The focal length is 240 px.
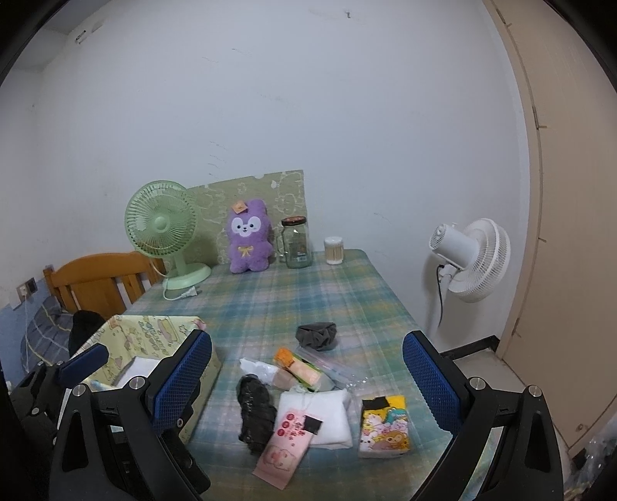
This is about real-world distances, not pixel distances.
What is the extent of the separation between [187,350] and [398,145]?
819 millimetres

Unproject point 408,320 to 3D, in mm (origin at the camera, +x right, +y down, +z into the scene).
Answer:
(186, 100, 400)

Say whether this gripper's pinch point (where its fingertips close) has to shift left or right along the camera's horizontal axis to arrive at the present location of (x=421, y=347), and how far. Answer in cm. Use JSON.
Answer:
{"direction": "right", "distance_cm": 4.8}

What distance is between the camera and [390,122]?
650 millimetres

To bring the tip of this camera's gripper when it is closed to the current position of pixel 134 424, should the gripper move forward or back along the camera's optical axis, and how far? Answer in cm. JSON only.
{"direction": "back", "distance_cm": 8.7}

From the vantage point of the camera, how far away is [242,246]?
26.59 inches

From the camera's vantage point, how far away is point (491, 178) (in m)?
0.71

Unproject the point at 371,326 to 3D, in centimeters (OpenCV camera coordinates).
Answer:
(11.4, 10.8, 39.9)

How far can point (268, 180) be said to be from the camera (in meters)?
0.71

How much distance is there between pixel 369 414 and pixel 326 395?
0.175 ft

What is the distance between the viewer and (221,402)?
27.0cm

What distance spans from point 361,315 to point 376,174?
500 millimetres

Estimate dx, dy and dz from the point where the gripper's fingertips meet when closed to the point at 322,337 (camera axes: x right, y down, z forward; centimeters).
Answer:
(2.1, 6.5, 19.4)

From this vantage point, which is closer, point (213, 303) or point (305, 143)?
point (213, 303)

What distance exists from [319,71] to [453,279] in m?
0.81

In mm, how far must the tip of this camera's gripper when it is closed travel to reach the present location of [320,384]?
157

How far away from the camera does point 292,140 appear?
668 millimetres

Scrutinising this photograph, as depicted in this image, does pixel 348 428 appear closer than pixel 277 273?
Yes

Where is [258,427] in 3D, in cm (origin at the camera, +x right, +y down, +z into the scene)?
(-5.1, 17.2, 20.6)

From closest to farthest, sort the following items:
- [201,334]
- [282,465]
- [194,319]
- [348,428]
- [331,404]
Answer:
[201,334], [282,465], [348,428], [331,404], [194,319]

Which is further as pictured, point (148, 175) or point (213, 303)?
point (148, 175)

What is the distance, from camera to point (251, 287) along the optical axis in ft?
1.97

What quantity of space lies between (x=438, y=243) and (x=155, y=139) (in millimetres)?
997

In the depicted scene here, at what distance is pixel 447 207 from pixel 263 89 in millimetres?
763

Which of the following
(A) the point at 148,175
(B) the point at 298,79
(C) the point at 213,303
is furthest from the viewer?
(A) the point at 148,175

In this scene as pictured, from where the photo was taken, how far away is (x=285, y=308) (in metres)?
0.49

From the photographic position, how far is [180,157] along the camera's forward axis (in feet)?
2.15
